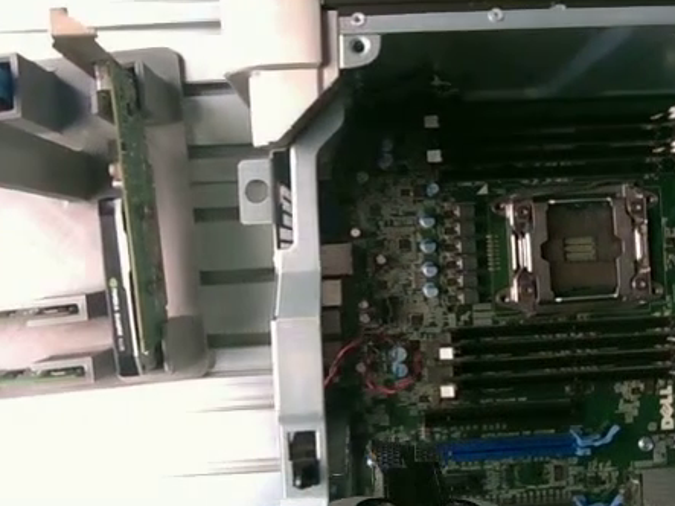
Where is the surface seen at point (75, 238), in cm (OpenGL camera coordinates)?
(-16.1, 0.9, -37.8)

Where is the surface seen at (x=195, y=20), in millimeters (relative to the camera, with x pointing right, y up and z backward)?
(-91, 149, -386)

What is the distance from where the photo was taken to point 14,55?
1.125 feet

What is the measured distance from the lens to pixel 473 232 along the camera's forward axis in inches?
13.92

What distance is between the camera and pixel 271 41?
213 mm

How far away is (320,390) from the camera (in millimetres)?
213

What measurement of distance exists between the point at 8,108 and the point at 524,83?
293 millimetres

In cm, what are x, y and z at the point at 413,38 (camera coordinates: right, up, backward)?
(2.9, 8.0, -22.1)

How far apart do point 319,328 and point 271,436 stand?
190 millimetres

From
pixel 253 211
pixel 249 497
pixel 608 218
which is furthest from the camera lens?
pixel 249 497

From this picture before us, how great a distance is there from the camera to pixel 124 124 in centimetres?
31.2

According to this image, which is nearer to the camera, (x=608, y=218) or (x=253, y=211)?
(x=253, y=211)

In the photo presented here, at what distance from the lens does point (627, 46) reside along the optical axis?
26.6 cm

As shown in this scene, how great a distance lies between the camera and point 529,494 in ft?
1.175

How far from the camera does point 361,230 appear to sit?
0.361 m

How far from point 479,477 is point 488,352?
0.076 meters

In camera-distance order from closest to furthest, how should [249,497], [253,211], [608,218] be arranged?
[253,211], [608,218], [249,497]

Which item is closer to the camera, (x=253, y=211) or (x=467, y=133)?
(x=253, y=211)

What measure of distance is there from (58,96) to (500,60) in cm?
27.0

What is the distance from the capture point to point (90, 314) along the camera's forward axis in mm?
361

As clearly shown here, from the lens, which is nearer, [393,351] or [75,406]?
[393,351]

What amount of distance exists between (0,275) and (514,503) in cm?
34.3

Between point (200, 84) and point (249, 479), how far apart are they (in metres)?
0.250
